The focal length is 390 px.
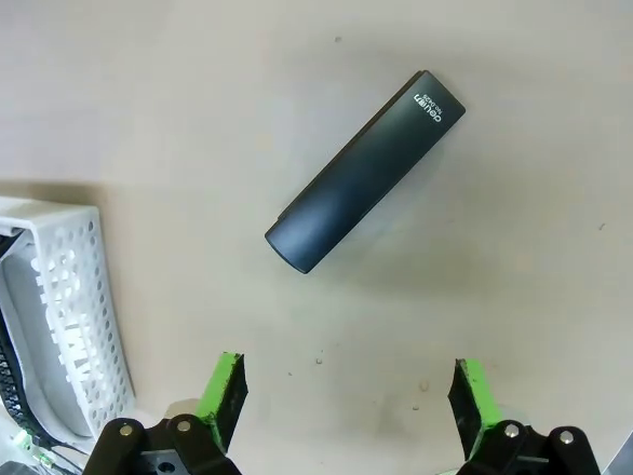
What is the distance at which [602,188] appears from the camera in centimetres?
18.3

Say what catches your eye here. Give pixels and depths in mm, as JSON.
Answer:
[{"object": "black stapler", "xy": [366, 173], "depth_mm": 202}]

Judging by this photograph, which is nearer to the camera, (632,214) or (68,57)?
(632,214)

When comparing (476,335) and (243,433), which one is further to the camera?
(243,433)

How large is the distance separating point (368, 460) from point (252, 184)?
23.9 cm

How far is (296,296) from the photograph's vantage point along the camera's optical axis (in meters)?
0.256

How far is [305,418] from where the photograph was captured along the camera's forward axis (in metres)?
0.290

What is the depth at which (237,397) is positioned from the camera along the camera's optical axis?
124mm

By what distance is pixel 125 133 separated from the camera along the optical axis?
25.5cm

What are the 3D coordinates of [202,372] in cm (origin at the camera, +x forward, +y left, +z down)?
(30.5, 9.5, 11.2)

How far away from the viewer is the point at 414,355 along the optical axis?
0.810 feet

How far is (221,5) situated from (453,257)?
0.207 m

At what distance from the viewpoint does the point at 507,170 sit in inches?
7.73

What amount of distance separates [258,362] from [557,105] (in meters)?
0.263

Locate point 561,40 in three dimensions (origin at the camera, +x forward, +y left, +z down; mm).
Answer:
(166, -132, -109)

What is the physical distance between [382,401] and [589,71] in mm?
254

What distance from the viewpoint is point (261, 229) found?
0.813 ft

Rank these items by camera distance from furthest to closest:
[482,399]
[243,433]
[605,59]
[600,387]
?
[243,433]
[600,387]
[605,59]
[482,399]
